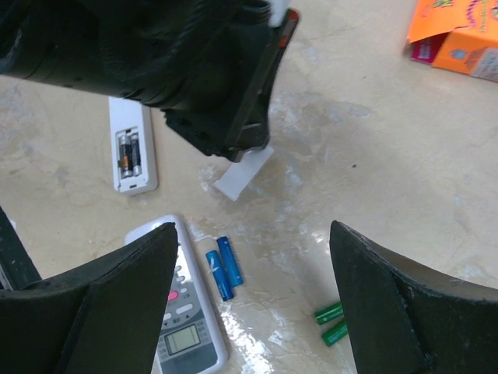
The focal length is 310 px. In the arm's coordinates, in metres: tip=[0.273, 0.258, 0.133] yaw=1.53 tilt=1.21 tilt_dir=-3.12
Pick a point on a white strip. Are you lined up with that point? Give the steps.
White strip: pixel (241, 173)
Where the gripper would land, going straight down: (275, 258)
Offset right in the image ≈ -0.030 m
Offset up in the image ≈ 0.078 m
Image right, in the arm's axes = (cos(yaw), sin(yaw)) = (cos(1.53), sin(1.53)) = (0.041, 0.999)
Image up, in the arm's axes = (-sin(yaw), cos(yaw)) = (-0.999, 0.041)
Move = offset right × image right + offset up × image up = -0.030 × (0.041, 0.999) + 0.078 × (-0.999, 0.041) = (-0.079, -0.027) m
Target = tip + move = (0.273, 0.258) + (-0.079, -0.027) = (0.194, 0.231) m
Length of the move = √((-0.079)² + (-0.027)²) = 0.083 m
Lined up (within 0.02 m)? 0.083 ≥ 0.02, so no
